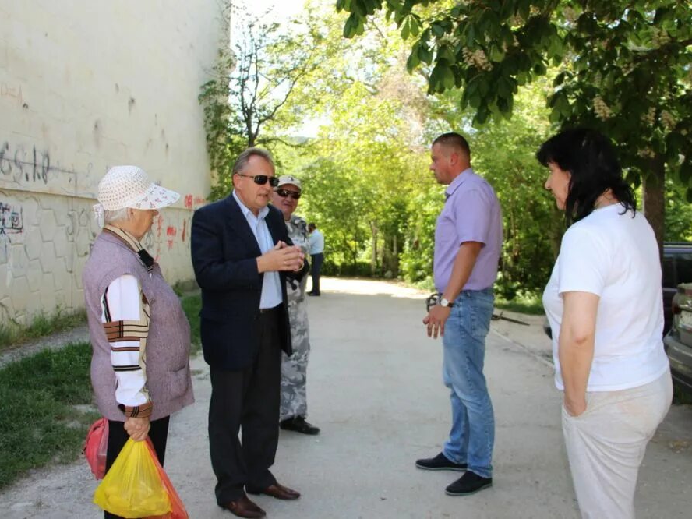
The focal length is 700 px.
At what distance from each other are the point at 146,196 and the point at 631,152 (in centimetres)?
475

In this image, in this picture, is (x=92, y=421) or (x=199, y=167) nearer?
(x=92, y=421)

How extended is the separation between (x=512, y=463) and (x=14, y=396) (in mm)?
3808

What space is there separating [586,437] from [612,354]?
325 millimetres

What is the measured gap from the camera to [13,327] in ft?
27.1

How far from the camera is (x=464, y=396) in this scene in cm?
431

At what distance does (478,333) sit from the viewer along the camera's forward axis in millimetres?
4290

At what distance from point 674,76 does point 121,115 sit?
8.76 m

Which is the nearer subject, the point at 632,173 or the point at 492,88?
the point at 492,88

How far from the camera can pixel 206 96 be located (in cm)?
1728

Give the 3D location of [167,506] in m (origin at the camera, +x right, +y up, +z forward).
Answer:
(-0.73, -1.01, 2.85)

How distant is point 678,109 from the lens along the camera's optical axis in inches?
257

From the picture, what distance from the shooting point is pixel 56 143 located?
9.37m

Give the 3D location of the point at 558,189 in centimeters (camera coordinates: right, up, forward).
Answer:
(86, 28, 280)

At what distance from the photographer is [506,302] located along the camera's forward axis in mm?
17747

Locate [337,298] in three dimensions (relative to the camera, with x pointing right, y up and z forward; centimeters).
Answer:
(-20, -98, 1739)

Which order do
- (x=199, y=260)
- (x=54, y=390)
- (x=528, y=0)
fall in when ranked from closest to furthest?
1. (x=199, y=260)
2. (x=528, y=0)
3. (x=54, y=390)

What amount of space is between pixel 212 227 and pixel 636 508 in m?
3.01

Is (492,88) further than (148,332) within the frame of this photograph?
Yes

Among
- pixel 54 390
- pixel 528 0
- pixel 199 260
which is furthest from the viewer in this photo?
pixel 54 390

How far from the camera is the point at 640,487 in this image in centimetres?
449

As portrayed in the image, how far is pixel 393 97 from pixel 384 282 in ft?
29.4

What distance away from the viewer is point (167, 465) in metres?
4.80
